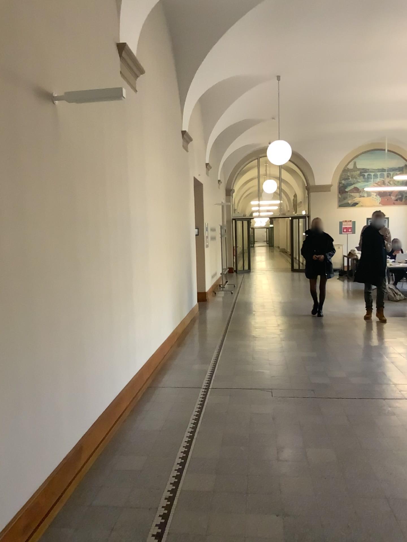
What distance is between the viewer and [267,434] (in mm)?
3430

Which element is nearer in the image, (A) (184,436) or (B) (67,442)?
(B) (67,442)

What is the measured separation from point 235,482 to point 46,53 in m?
2.80

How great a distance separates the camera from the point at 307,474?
2.85 metres

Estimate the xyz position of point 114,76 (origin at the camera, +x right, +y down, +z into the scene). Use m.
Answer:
(-0.75, -1.60, 3.82)

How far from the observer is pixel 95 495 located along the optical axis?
2680mm

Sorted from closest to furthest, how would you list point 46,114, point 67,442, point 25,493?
point 25,493 < point 46,114 < point 67,442

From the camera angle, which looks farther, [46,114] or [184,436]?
[184,436]

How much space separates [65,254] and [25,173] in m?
0.64

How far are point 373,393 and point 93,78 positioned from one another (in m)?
3.61

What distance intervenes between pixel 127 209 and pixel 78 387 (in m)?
1.81

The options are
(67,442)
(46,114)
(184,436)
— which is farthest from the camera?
(184,436)

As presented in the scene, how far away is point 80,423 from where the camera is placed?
9.84 ft

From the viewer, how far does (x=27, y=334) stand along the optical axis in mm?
2332

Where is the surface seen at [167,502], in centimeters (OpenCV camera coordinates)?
(-20, 137, 260)

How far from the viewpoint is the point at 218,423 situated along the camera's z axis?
3652mm

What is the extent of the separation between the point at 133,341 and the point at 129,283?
588mm

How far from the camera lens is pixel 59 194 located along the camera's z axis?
8.98 ft

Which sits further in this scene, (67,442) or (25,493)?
(67,442)

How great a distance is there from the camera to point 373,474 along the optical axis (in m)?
2.84

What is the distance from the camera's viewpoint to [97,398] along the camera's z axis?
3.36m

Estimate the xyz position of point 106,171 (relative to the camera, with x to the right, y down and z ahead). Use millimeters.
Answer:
(-767, -744, 3580)

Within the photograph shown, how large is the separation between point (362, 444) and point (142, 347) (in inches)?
94.5
